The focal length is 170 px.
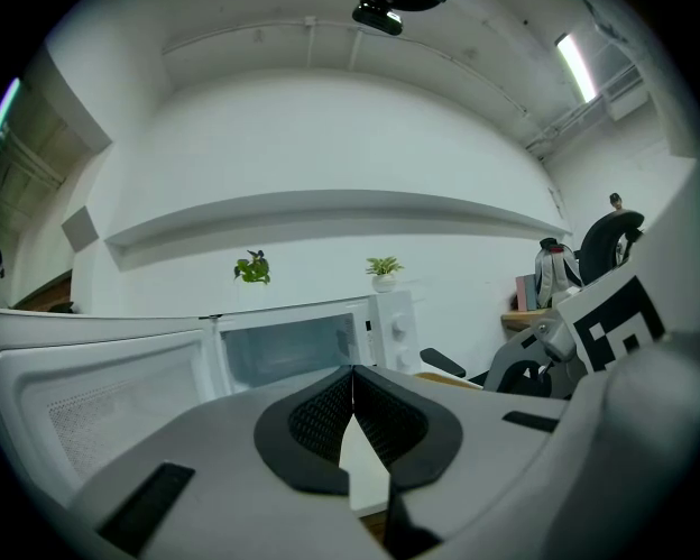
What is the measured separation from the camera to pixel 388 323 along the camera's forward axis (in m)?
0.352

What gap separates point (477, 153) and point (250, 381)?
1998 mm

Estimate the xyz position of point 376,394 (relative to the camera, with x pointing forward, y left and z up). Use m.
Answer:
(0.079, -0.014, -0.061)

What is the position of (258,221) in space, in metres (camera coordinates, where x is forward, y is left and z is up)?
(0.744, 0.446, 0.286)

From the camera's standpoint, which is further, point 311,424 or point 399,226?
point 399,226

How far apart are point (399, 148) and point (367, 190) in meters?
0.411

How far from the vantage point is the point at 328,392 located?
0.076m

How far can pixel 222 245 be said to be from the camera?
2.268 feet

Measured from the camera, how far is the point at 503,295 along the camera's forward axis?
38.77 inches

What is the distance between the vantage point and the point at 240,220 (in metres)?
0.726

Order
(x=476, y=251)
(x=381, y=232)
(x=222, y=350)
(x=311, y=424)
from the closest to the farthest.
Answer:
(x=311, y=424) → (x=222, y=350) → (x=381, y=232) → (x=476, y=251)

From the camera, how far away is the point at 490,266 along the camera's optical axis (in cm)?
100.6

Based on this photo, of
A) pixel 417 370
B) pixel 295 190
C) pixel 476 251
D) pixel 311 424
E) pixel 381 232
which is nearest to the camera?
pixel 311 424

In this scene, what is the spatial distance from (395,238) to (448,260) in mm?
364

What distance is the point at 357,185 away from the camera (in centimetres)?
69.2

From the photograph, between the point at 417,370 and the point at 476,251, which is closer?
the point at 417,370

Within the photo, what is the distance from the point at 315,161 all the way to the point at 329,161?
0.062 metres

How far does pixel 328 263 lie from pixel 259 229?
37.3 centimetres

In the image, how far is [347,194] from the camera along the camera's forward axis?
720 millimetres

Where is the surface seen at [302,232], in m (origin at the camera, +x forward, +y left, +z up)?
(0.781, 0.229, 0.227)

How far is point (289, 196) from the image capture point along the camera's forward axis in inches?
26.20

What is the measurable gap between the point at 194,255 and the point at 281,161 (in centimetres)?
61.3

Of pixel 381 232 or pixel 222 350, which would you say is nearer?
pixel 222 350
